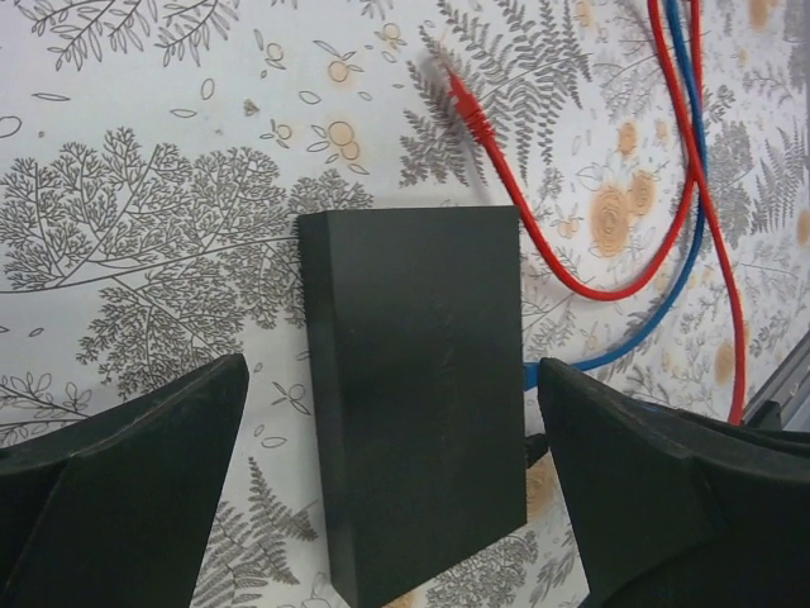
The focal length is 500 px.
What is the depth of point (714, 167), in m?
0.393
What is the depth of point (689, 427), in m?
0.091
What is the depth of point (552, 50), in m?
0.269
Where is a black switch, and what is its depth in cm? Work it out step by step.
Location: (411, 290)
Edges: (407, 209), (430, 577)
Apparent size = √((430 − 407)² + (577 − 209)²) = 369 px
Real size ≈ 15.6 cm
Depth = focal length × real size / apparent size = 500 × 15.6 / 369 = 21.1 cm
